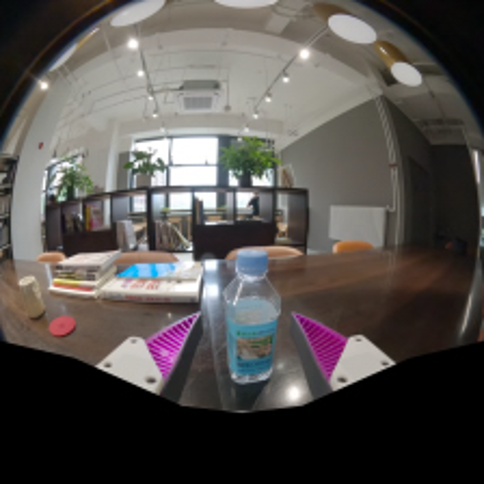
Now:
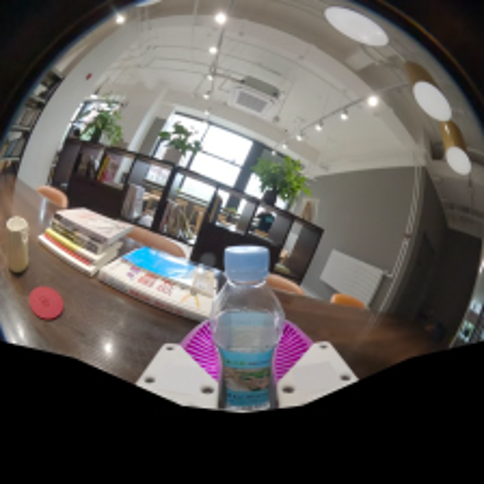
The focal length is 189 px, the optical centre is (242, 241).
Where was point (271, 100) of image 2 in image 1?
[215, 93]
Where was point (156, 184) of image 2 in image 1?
[141, 213]
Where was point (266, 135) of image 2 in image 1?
[226, 125]
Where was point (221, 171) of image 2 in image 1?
[199, 176]
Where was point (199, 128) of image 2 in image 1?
[159, 146]
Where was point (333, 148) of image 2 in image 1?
[293, 112]
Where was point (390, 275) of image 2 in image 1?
[392, 209]
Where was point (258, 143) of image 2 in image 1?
[222, 137]
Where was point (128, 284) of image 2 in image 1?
[122, 292]
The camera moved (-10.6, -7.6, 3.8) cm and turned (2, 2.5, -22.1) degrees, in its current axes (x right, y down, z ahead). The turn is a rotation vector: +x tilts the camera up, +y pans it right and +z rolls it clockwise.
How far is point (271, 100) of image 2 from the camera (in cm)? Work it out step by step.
Match in image 1: (215, 93)
Lens distortion: too large to triangulate
Depth by eye ~ 267.1 cm
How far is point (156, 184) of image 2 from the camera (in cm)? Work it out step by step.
Match in image 1: (141, 213)
Lens distortion: too large to triangulate
Depth by eye ~ 566.6 cm
